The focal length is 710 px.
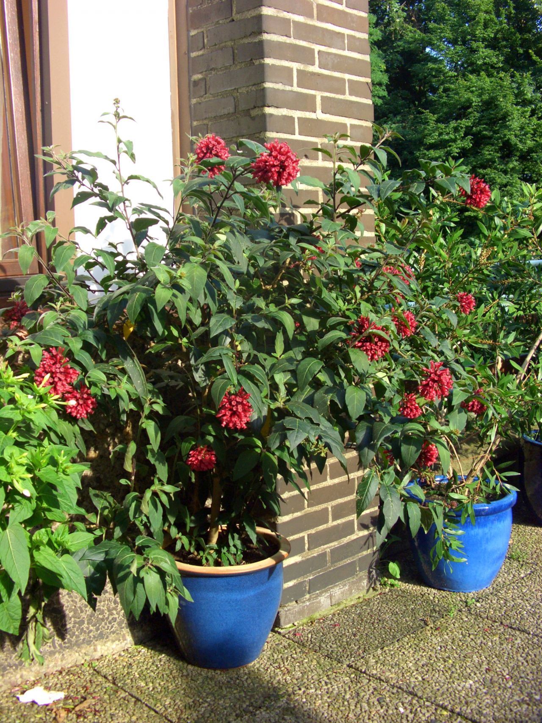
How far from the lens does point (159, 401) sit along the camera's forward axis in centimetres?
232

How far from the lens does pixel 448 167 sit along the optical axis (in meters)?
2.36

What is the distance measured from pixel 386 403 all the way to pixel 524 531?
7.98 ft

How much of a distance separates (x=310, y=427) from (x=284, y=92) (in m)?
1.59

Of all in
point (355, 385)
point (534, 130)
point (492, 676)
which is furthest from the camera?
point (534, 130)

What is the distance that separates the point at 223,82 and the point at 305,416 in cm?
170

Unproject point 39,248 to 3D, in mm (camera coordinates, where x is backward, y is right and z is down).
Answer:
(-2844, -928, -451)

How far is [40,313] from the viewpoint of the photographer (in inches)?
88.3

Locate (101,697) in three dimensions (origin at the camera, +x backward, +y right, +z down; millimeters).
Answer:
(-2418, -577, 1144)

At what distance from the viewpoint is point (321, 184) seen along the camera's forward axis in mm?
2375

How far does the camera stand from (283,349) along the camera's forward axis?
2.27 m

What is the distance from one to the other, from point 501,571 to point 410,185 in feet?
7.28

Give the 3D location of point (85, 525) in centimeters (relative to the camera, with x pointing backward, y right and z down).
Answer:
(-258, -67, 59)

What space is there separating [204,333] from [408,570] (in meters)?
1.80

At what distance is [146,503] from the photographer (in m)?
2.28

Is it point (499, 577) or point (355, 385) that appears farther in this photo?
point (499, 577)

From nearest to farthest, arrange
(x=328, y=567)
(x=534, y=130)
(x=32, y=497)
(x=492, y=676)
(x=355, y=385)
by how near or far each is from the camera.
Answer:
(x=32, y=497), (x=355, y=385), (x=492, y=676), (x=328, y=567), (x=534, y=130)

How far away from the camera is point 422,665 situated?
269 cm

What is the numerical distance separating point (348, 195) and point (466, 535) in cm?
173

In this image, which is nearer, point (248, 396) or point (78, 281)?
point (248, 396)

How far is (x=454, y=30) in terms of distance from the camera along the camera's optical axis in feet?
58.6

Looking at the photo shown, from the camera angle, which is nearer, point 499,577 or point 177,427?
point 177,427

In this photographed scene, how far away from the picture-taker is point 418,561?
3.44 meters
